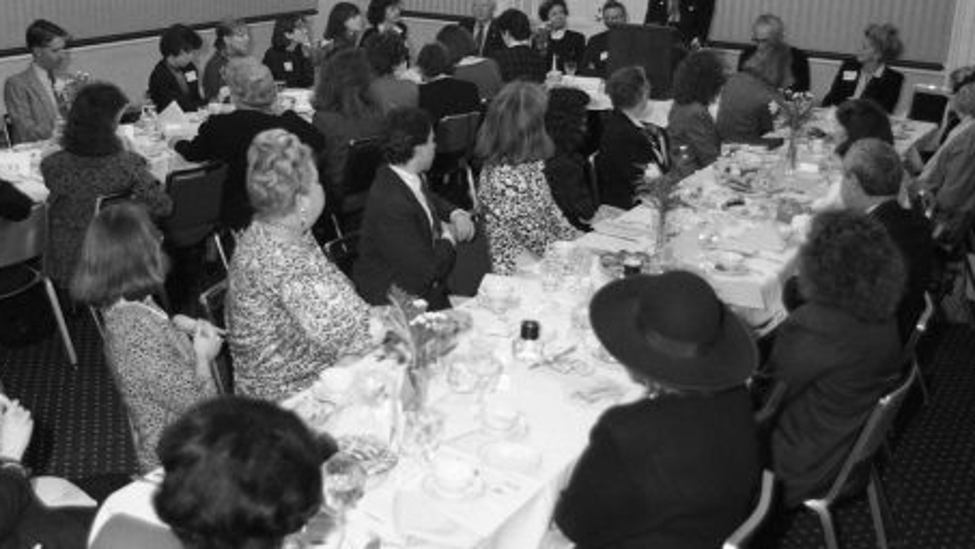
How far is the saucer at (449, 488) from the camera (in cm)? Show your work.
Opposite edges: (426, 487), (482, 487)
Physical size ≈ 13.8 cm
Size in the image = 482 − 426 = 56 px
Focal length ≈ 1080 px
Distance from the camera = focal length × physical size ÷ size in the image = 1080 × 13.8 ÷ 56 = 266.1 cm
